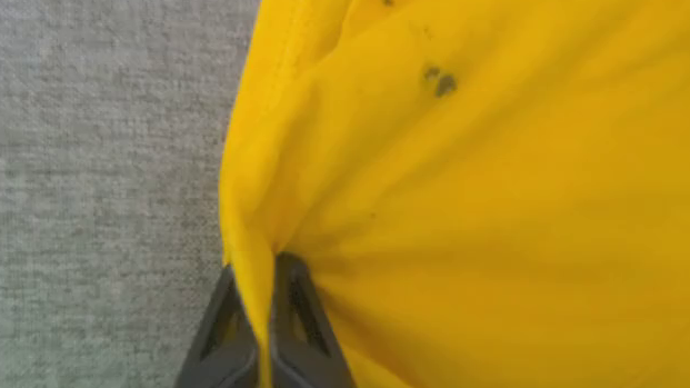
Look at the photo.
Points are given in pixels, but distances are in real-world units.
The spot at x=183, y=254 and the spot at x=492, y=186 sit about 6 centimeters from each other.
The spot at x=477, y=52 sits 10 centimeters from the camera.
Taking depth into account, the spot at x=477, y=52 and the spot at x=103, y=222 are 7 centimeters apart.
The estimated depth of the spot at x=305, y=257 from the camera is 10 centimeters.
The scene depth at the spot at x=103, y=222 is 9 centimeters.
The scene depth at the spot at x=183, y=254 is 9 centimeters.
